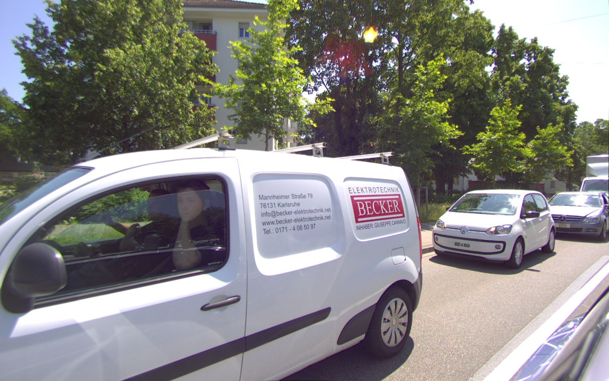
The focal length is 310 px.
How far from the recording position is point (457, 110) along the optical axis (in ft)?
80.5

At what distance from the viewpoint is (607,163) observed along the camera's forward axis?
16516 mm

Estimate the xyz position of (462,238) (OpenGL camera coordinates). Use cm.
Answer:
(324, -99, -630)

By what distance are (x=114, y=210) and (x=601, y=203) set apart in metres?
14.3

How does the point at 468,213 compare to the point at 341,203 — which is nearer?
the point at 341,203

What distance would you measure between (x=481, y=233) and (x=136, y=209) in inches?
247

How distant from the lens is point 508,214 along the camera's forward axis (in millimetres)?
6234

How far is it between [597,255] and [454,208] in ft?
10.5

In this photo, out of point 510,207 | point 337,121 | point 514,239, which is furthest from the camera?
point 337,121

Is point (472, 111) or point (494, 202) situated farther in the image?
point (472, 111)

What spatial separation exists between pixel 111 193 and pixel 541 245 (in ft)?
26.9

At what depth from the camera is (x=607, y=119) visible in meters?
48.9

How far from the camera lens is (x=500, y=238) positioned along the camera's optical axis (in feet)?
19.3

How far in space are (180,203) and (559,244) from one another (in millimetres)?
10303

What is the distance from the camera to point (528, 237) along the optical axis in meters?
6.15

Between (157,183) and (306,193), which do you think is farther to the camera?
(306,193)

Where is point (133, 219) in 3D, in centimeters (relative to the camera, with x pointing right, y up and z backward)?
(-148, -28, -278)

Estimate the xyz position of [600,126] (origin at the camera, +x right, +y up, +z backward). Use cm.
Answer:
(4600, 891, -4826)

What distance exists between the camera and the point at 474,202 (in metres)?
8.06

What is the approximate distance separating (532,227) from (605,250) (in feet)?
10.3

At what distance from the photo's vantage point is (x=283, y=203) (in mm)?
2178

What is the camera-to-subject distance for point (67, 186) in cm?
145

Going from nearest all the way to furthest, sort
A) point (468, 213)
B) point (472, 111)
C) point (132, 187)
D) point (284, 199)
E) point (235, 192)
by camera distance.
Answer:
1. point (132, 187)
2. point (235, 192)
3. point (284, 199)
4. point (468, 213)
5. point (472, 111)
